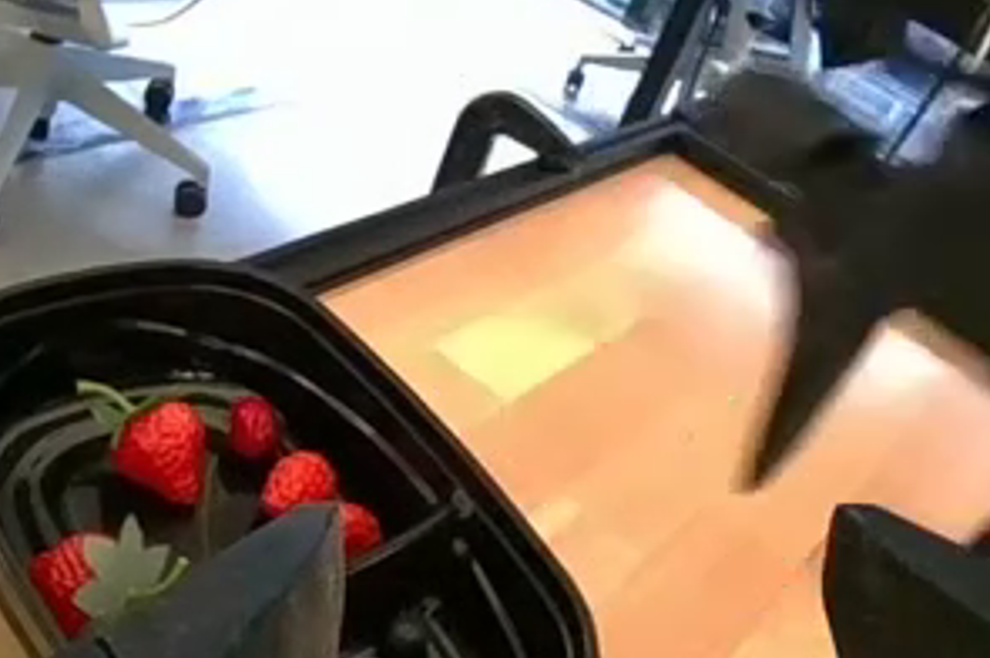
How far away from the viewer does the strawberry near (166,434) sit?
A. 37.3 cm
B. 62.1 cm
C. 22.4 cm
A
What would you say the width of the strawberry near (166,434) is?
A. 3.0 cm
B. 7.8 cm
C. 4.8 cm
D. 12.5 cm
A
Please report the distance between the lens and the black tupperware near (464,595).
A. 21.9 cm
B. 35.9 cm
B
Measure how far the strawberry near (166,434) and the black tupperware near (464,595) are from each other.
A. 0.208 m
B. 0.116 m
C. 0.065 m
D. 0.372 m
B
